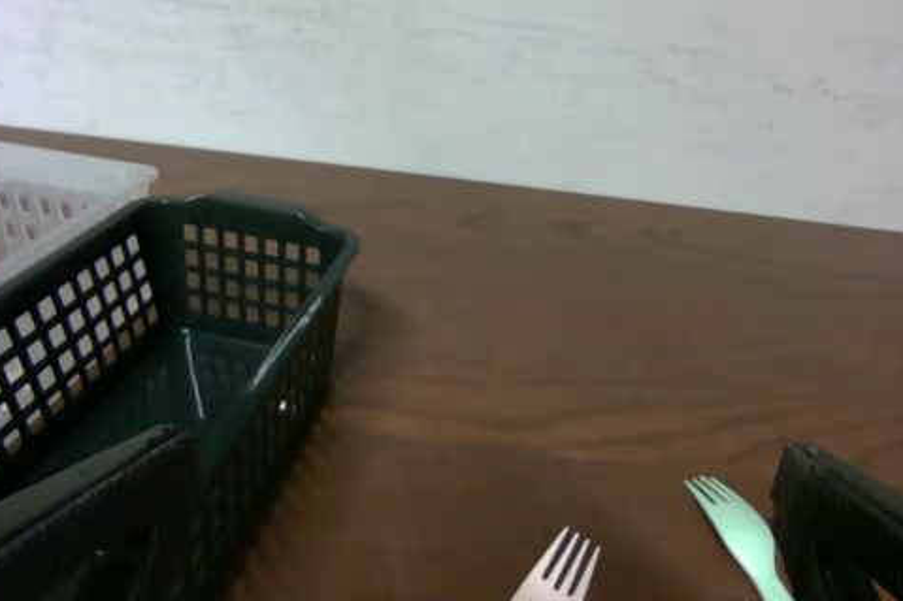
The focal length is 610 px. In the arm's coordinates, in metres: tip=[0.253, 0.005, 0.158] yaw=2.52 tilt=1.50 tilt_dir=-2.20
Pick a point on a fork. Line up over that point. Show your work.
Fork: pixel (743, 532)
Going straight down, the gripper lands: below the image
Offset right in the image: about 0.135 m
Offset up in the image: about 0.124 m
Image right, in the arm's axes = (cos(yaw), sin(yaw)) = (cos(2.52), sin(2.52)) = (-0.813, 0.582)
Image up, in the arm's axes = (-sin(yaw), cos(yaw)) = (-0.582, -0.813)
Move = offset right * image right + offset up * image up = 0.135 * (-0.813, 0.582) + 0.124 * (-0.582, -0.813) = (-0.182, -0.022) m
New position = tip + move = (0.253, 0.005) + (-0.182, -0.022) = (0.071, -0.017) m
Distance to move = sqrt((-0.182)^2 + (-0.022)^2) = 0.183 m
Lined up already (within 0.02 m)? 0.183 >= 0.02, so no
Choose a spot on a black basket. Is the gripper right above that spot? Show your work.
Black basket: pixel (161, 326)
Going straight down, the gripper lands: below the image
Offset right in the image: about -0.179 m
Offset up in the image: about 0.226 m
Image right, in the arm's axes = (cos(yaw), sin(yaw)) = (cos(2.52), sin(2.52)) = (-0.813, 0.582)
Image up, in the arm's axes = (-sin(yaw), cos(yaw)) = (-0.582, -0.813)
Move = offset right * image right + offset up * image up = -0.179 * (-0.813, 0.582) + 0.226 * (-0.582, -0.813) = (0.014, -0.288) m
New position = tip + move = (0.253, 0.005) + (0.014, -0.288) = (0.267, -0.283) m
Distance to move = sqrt(0.014^2 + (-0.288)^2) = 0.288 m
Lined up (within 0.02 m)? 0.288 >= 0.02, so no
